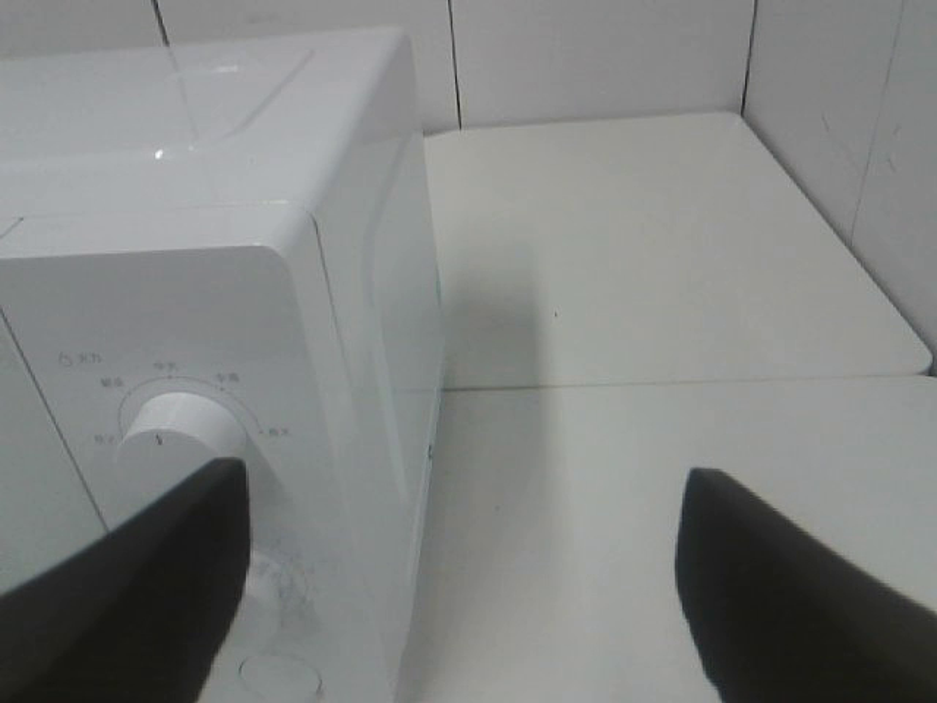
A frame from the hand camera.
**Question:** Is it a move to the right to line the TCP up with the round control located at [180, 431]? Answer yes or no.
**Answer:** no

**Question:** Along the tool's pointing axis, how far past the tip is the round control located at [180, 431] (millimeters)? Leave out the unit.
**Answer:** 103

